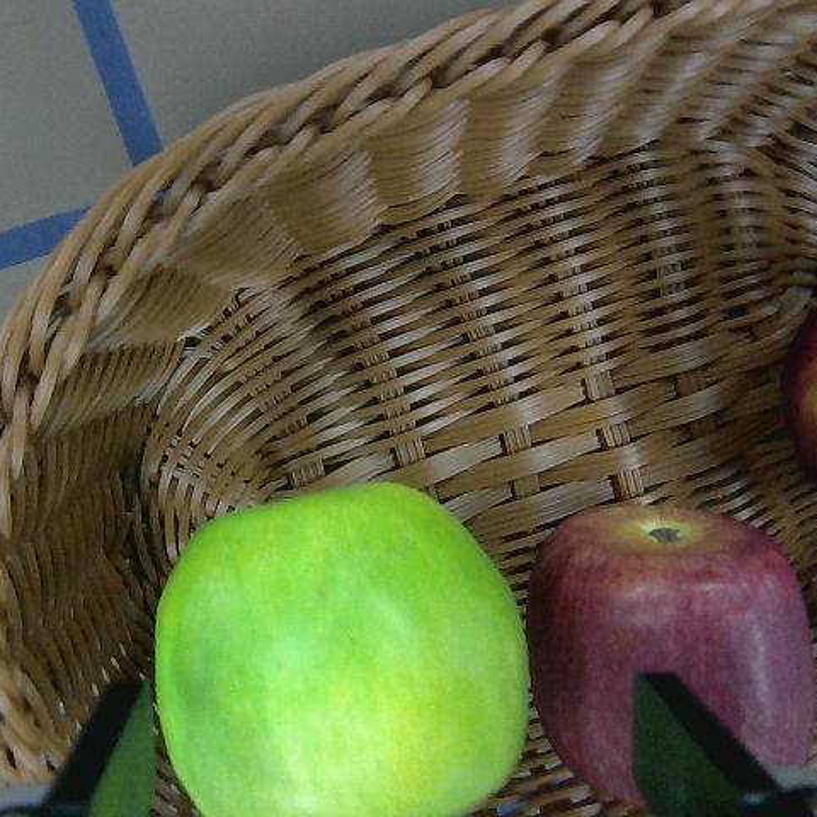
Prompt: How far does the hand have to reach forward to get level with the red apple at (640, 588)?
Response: 43mm

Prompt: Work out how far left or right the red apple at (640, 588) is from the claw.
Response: 68mm right

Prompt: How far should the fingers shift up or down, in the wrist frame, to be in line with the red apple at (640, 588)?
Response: 7mm up

